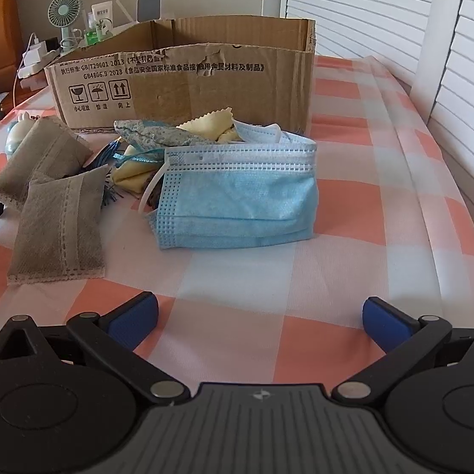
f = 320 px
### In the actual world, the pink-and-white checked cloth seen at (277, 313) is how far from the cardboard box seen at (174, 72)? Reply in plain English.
My estimate is 20.1 cm.

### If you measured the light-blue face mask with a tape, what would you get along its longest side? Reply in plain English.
around 8.3 cm

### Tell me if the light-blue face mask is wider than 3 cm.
yes

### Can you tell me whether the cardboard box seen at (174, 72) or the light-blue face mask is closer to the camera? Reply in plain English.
The closer one is the light-blue face mask.

